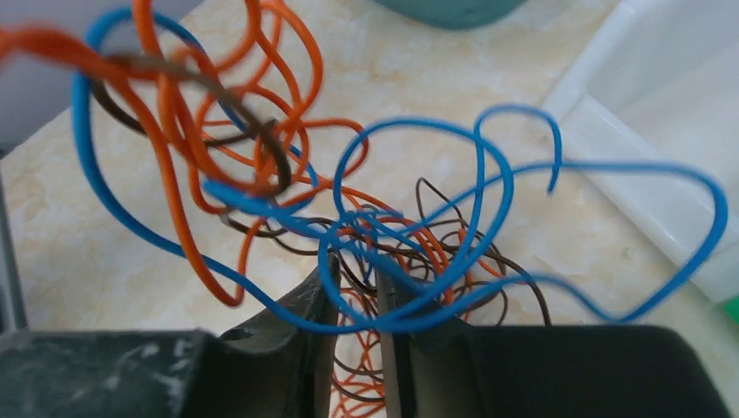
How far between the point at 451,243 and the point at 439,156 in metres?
0.063

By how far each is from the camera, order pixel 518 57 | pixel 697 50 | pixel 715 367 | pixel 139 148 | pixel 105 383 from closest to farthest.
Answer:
pixel 105 383, pixel 715 367, pixel 697 50, pixel 518 57, pixel 139 148

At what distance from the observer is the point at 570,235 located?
20.7 centimetres

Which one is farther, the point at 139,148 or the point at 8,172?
the point at 8,172

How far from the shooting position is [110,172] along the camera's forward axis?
34.4 cm

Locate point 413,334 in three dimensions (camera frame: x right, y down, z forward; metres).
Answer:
(0.009, 0.024, 0.074)

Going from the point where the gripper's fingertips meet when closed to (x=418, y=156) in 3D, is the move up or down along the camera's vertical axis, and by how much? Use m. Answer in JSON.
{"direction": "up", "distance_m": 0.058}

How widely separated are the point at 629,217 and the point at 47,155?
50.5 cm

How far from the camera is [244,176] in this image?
0.964 ft

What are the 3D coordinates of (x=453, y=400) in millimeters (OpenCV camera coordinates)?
(8, 18, 35)

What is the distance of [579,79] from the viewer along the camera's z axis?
189 millimetres

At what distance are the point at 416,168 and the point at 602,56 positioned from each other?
119 millimetres

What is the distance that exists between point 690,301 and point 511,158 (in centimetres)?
11.6

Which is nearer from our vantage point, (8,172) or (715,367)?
(715,367)

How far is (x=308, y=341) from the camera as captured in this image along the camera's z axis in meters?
0.069

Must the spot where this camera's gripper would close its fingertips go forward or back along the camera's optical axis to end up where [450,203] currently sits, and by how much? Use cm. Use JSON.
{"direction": "forward", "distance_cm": 8.2}

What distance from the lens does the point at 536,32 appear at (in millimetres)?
276

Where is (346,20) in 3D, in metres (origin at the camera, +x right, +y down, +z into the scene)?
(-0.021, -0.175, 0.343)

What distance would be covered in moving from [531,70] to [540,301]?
0.162 metres

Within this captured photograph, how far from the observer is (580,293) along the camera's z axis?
193mm

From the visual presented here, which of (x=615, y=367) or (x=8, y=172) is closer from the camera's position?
(x=615, y=367)

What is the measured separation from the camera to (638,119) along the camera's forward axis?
22.3 cm

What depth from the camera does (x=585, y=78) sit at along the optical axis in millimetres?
187

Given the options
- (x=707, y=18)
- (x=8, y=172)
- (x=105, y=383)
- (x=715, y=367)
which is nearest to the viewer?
(x=105, y=383)

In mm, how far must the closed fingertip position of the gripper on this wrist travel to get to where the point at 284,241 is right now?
122

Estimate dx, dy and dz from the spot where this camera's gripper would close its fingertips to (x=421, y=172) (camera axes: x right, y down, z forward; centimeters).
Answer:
(3.8, -4.6, 10.3)

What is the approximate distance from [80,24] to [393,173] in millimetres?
408
